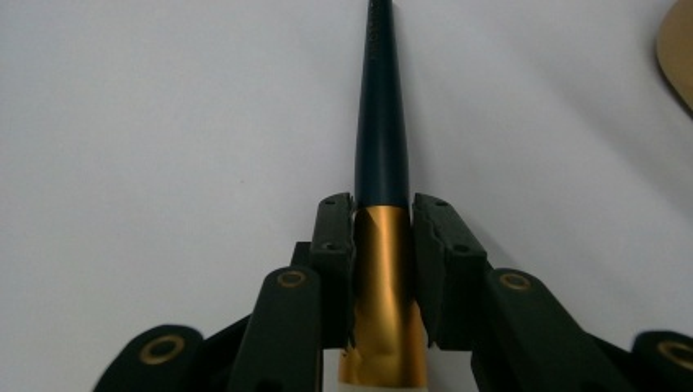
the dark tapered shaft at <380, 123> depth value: 9.9 cm
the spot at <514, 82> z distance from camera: 13.3 cm
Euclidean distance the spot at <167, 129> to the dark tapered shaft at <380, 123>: 9.5 cm
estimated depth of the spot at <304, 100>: 14.1 cm
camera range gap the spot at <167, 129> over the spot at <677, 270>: 3.3 cm
